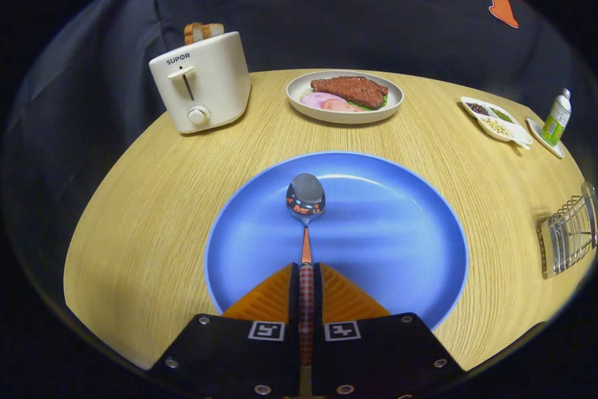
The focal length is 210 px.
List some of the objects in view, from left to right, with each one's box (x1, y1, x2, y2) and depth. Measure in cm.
1. white toaster: [149, 32, 251, 133], 23.4 cm
2. blue plate: [205, 152, 469, 329], 17.1 cm
3. white divided plate: [286, 70, 404, 124], 36.0 cm
4. cooked meat: [310, 76, 388, 109], 31.6 cm

